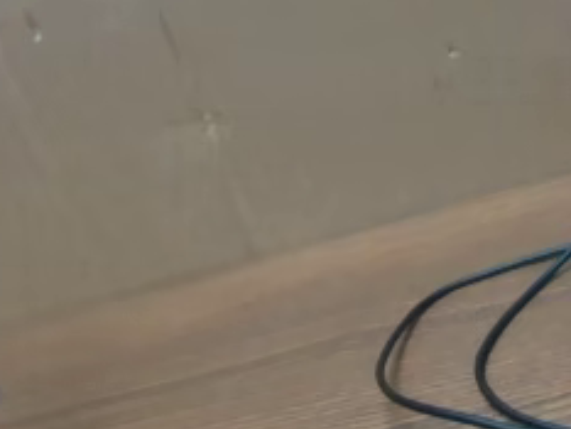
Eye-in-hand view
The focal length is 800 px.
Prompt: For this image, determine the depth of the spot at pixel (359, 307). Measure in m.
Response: 0.524 m

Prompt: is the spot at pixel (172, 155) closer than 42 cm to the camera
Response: Nope

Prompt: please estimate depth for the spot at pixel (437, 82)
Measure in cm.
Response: 58.5 cm

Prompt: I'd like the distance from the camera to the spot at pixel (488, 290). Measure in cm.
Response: 48.6 cm

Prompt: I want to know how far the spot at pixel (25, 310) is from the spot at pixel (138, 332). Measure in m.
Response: 0.157 m

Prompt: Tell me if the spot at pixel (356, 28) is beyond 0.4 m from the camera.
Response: Yep

